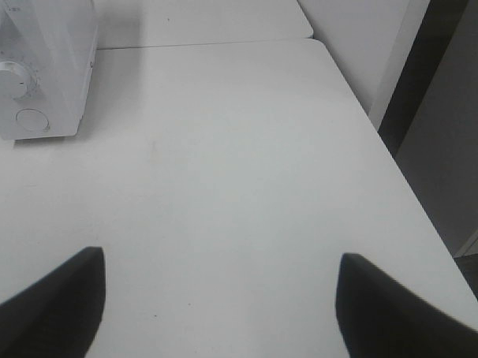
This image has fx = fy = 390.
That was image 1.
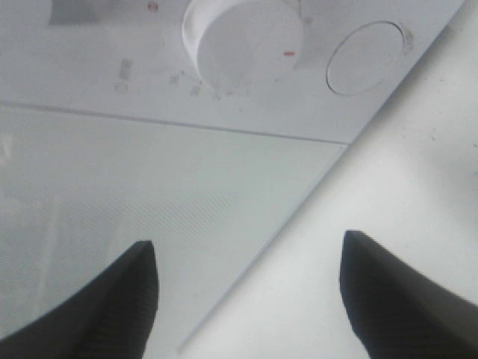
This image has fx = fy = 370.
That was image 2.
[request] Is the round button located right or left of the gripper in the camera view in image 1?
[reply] Left
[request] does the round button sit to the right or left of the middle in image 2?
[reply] Right
